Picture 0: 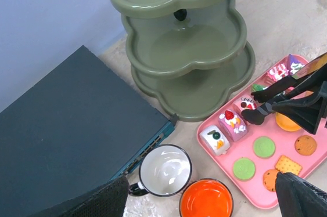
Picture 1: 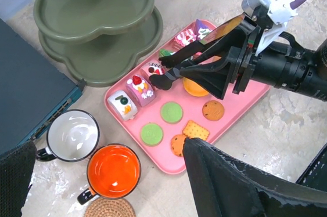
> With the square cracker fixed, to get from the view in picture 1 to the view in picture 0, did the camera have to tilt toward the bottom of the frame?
No
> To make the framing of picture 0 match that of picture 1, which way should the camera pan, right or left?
Right
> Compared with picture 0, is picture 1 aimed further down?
Yes
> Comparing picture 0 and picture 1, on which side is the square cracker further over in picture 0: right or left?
Right
